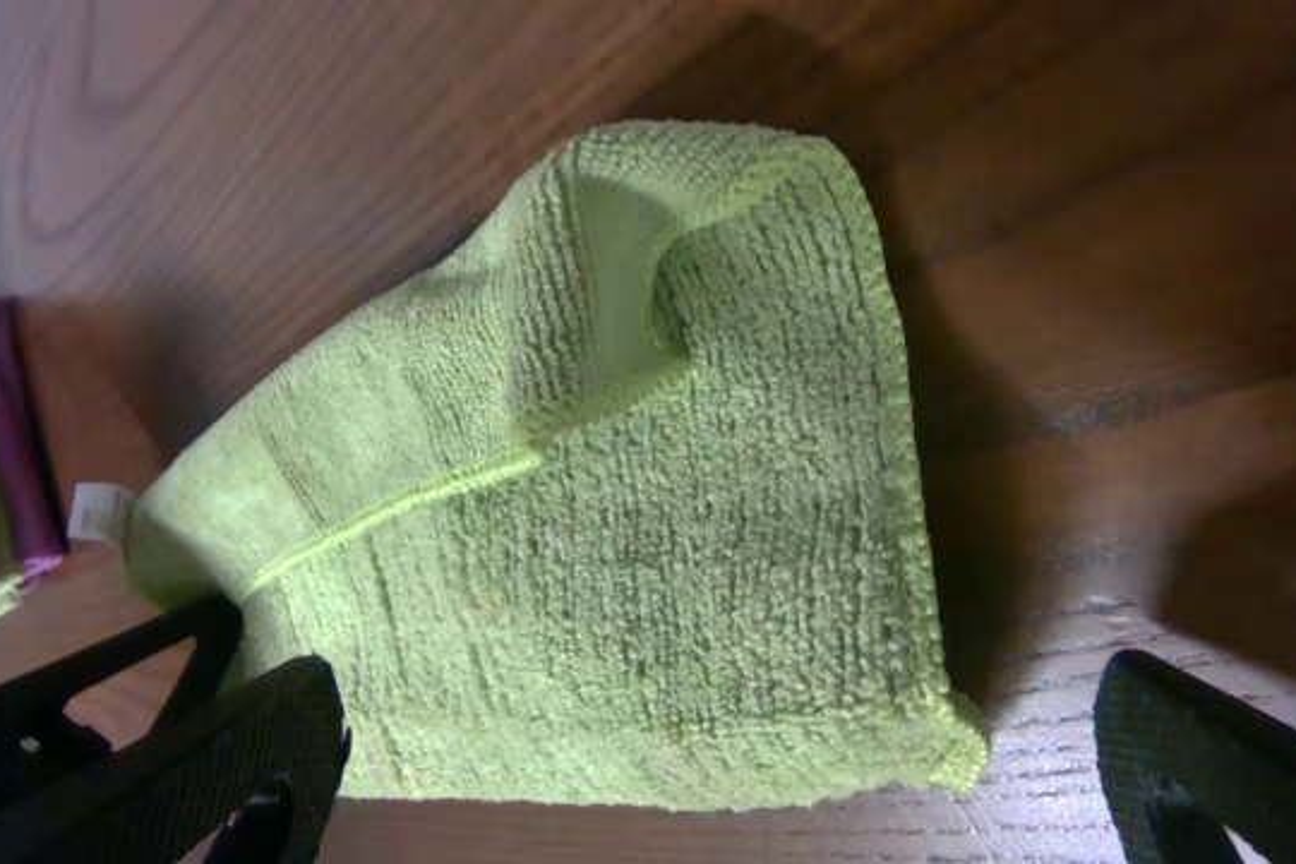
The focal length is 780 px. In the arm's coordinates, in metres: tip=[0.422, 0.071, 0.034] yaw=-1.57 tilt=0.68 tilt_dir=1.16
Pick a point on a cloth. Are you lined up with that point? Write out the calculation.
Cloth: pixel (553, 502)
Going straight down, the gripper lands at: (801, 647)
Offset right in the picture ~ -0.056 m
Offset up in the picture ~ 0.012 m
Picture right, in the arm's axes = (cos(yaw), sin(yaw)) = (cos(-1.57), sin(-1.57)) = (0.001, -1.000)
Picture up, in the arm's axes = (-sin(yaw), cos(yaw)) = (1.000, 0.001)
Move = offset right * picture right + offset up * picture up = -0.056 * (0.001, -1.000) + 0.012 * (1.000, 0.001) = (0.012, 0.056) m
Goal = tip + move = (0.422, 0.071) + (0.012, 0.056) = (0.434, 0.127) m
Length of the move = sqrt(0.012**2 + 0.056**2) = 0.057 m
Lined up (within 0.02 m)? 0.057 >= 0.02, so no
